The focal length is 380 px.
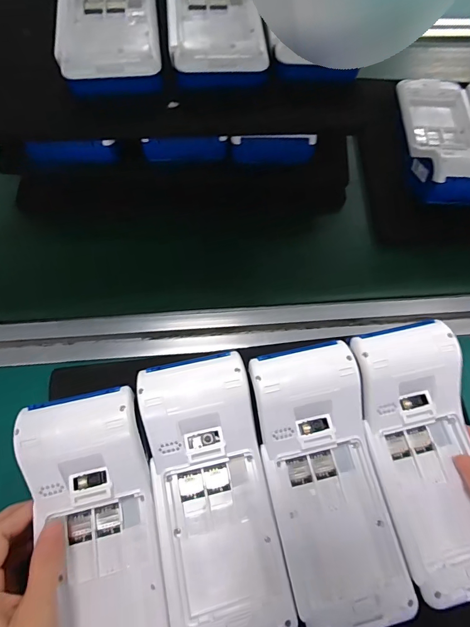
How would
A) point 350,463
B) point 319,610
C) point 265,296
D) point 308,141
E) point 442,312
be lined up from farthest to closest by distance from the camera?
1. point 265,296
2. point 442,312
3. point 308,141
4. point 350,463
5. point 319,610

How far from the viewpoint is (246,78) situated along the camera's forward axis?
321mm

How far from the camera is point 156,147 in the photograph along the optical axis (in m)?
0.350

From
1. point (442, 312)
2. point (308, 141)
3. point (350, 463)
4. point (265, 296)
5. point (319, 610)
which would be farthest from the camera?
point (265, 296)

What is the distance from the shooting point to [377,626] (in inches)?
9.51

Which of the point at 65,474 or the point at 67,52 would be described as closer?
the point at 65,474

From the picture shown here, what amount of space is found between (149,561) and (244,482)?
8.1 centimetres

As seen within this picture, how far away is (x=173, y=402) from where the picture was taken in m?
0.266

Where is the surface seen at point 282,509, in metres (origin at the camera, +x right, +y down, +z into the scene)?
(0.034, 0.140, 0.272)

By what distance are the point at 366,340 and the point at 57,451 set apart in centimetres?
22.8

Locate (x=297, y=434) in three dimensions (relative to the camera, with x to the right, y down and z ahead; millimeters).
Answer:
(46, 89, 279)

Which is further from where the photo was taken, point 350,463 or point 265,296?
point 265,296

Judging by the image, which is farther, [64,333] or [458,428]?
[64,333]

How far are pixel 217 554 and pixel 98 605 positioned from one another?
83 mm

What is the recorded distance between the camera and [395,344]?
0.918 ft

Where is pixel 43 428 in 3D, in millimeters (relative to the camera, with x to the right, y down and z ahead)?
(-123, 74, 252)

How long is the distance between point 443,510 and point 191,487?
0.617 ft

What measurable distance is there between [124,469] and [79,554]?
0.070 m

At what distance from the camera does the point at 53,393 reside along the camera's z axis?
0.323 m

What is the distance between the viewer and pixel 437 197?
380 mm

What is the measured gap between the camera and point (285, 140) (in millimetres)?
346

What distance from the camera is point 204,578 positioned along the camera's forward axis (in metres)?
0.265

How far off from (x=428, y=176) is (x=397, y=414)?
246 millimetres
